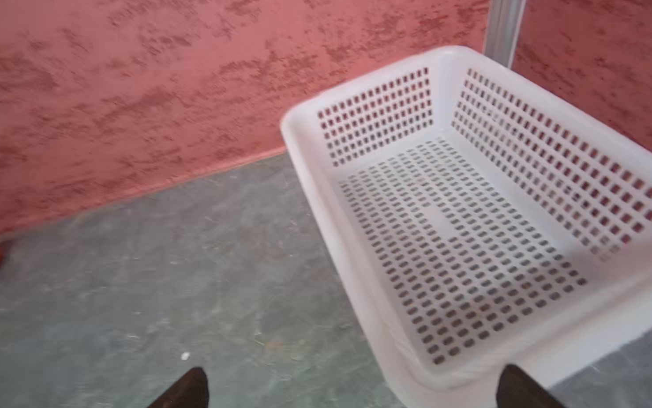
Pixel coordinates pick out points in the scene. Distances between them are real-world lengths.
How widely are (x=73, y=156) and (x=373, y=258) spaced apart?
0.494m

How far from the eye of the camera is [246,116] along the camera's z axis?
493 millimetres

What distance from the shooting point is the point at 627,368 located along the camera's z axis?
22.6cm

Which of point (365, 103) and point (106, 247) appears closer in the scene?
point (365, 103)

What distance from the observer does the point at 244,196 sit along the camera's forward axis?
0.464m

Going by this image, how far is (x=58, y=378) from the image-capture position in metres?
0.348

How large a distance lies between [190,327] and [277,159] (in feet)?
0.864

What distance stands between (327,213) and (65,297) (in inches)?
15.47

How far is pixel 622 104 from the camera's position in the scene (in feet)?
0.974

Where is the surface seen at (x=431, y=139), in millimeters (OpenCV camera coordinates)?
(157, -89, 435)

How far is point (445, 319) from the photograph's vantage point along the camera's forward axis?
0.277 metres

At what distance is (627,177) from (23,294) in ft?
2.350

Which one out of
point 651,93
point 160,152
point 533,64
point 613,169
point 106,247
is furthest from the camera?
point 160,152

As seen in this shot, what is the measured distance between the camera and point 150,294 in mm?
392

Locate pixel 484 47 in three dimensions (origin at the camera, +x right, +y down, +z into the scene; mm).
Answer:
(252, -232, 463)

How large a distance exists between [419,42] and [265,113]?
0.845 ft

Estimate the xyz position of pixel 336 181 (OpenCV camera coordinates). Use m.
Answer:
(0.017, -0.029, 0.427)

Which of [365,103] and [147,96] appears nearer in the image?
[365,103]

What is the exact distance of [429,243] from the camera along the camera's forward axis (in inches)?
13.04

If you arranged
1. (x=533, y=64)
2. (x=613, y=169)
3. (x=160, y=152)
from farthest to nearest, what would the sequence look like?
(x=160, y=152)
(x=533, y=64)
(x=613, y=169)

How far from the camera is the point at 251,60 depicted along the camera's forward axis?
1.423ft

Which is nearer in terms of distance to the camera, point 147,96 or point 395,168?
point 395,168

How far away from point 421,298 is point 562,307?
126 millimetres
